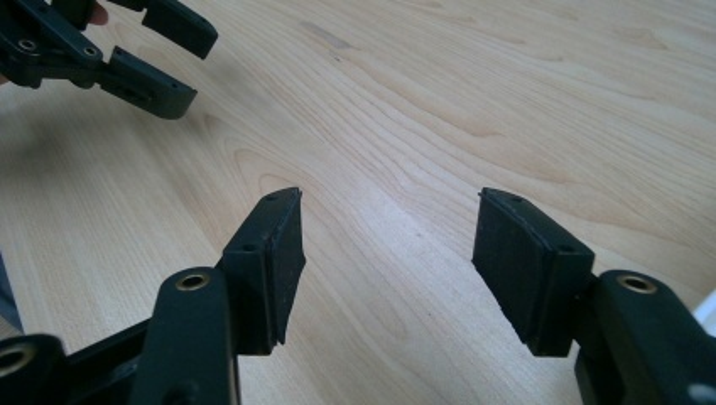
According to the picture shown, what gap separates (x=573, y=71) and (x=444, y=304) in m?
0.201

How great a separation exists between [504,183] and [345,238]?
95mm

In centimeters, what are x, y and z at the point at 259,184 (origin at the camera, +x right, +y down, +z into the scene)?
(-5.8, -1.0, 21.9)

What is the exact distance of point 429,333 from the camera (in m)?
0.162

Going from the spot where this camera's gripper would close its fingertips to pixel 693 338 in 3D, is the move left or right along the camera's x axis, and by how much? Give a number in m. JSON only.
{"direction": "right", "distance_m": 0.041}

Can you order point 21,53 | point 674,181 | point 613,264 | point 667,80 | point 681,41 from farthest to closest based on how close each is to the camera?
point 681,41 > point 667,80 > point 674,181 > point 613,264 > point 21,53

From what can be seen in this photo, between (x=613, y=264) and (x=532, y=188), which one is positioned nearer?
(x=613, y=264)

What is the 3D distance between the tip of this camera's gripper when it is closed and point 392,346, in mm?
75

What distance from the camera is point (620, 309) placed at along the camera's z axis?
0.196 feet

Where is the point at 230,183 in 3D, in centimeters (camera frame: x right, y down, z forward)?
(-7.6, -1.1, 22.1)

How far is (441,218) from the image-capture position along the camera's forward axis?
197 mm

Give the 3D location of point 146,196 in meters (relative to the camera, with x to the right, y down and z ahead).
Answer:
(-0.126, -0.003, 0.218)

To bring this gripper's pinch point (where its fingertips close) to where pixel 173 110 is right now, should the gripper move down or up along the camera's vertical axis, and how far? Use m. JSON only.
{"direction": "up", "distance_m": 0.055}

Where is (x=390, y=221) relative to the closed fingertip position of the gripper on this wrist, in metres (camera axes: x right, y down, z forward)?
(0.009, 0.004, 0.085)

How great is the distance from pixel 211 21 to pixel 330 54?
13.0 cm

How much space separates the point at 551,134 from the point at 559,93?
1.63 inches

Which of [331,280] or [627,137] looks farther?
[627,137]

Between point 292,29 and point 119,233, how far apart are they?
8.56 inches

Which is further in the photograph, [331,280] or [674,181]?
[674,181]

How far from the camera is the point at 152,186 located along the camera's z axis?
0.731 feet

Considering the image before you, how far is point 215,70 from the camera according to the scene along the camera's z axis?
291mm

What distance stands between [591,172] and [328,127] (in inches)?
6.31

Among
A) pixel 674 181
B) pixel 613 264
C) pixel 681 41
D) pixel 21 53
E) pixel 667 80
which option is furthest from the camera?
pixel 681 41

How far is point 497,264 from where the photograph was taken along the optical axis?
9.1cm

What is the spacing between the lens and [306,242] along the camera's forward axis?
194 mm

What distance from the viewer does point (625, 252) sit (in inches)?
7.04

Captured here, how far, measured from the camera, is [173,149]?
24.1 centimetres
